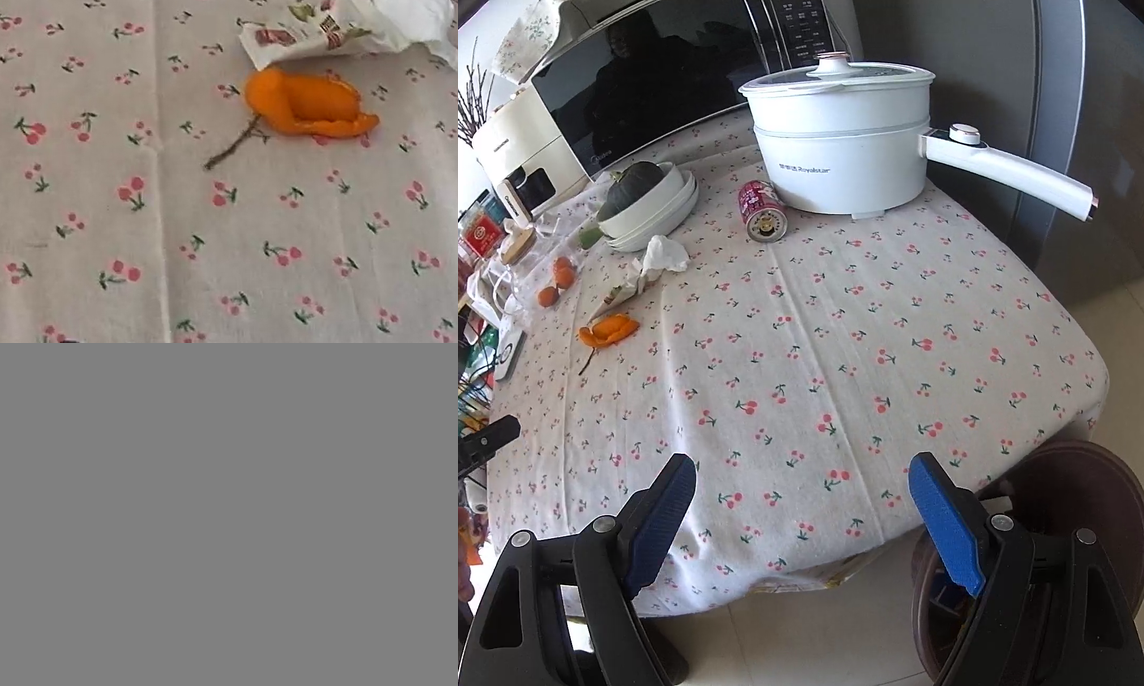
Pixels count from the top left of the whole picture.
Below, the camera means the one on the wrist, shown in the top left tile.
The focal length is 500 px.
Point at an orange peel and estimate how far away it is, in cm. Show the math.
Pixel: (310, 103)
Endpoints: (307, 136), (316, 75)
Size in the image = sqrt((316 - 307)^2 + (136 - 75)^2) = 62 px
True size ≈ 3.3 cm
Depth = focal length * true size / size in the image = 500 * 3.3 / 62 = 26.6 cm
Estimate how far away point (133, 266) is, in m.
0.21
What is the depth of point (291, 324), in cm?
21.8
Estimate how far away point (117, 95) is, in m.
0.25
